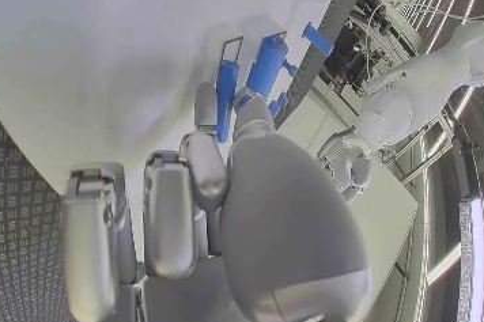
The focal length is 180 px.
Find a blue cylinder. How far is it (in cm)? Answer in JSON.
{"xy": [273, 50], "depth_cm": 13.2}
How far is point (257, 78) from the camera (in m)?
0.15
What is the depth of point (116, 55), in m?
0.07
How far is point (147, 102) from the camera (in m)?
0.10
